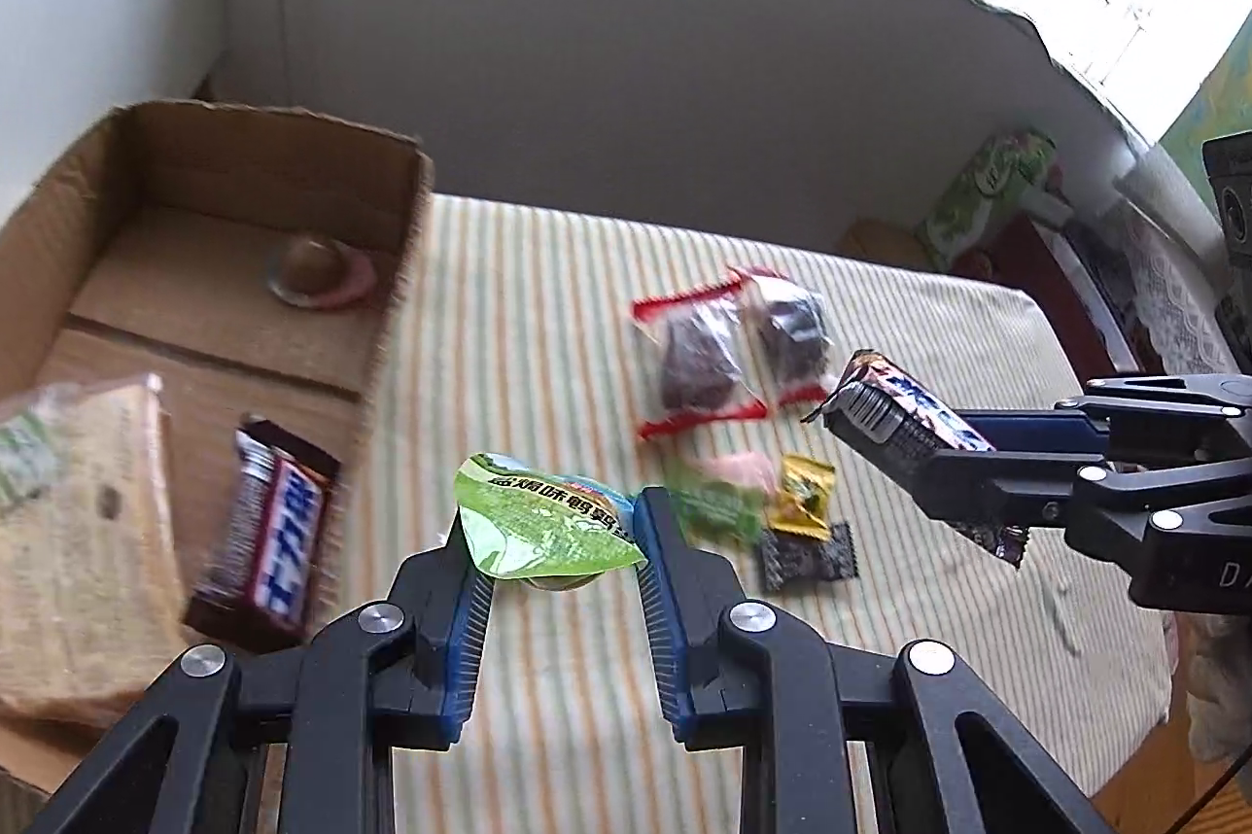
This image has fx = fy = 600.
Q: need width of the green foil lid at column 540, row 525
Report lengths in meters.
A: approximately 0.032 m
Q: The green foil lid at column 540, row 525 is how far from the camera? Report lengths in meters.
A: approximately 0.096 m
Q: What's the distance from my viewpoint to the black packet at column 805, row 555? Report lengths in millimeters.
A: approximately 234 mm
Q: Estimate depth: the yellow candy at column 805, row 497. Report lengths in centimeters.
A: approximately 24.9 cm
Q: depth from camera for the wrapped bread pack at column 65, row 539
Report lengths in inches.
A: approximately 5.0 in
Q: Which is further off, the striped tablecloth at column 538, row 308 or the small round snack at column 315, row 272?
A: the striped tablecloth
